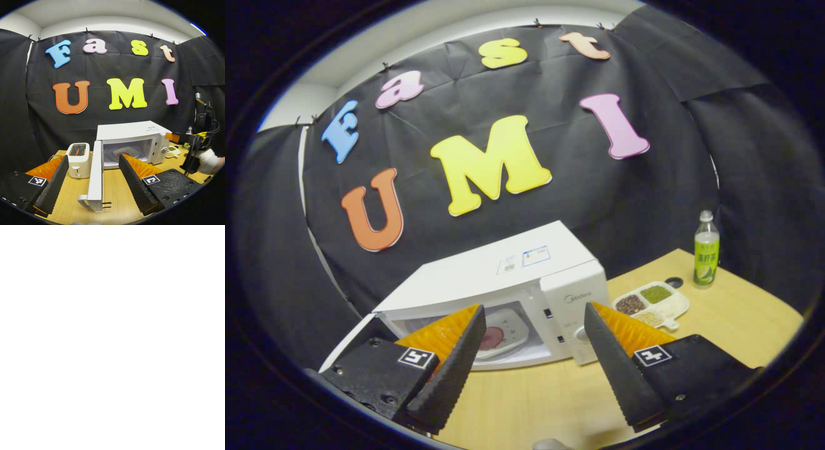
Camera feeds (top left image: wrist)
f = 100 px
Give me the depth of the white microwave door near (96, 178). Estimated at 188 mm.
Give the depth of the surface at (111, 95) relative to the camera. The camera is 776 mm from the surface at (111, 95).
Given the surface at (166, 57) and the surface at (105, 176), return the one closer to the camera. It's the surface at (105, 176).
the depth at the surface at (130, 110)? It's about 811 mm away.
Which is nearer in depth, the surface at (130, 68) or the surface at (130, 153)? That would be the surface at (130, 153).
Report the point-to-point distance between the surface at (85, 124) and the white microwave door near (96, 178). Just about 583 mm.
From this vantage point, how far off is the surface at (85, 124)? About 738 mm.
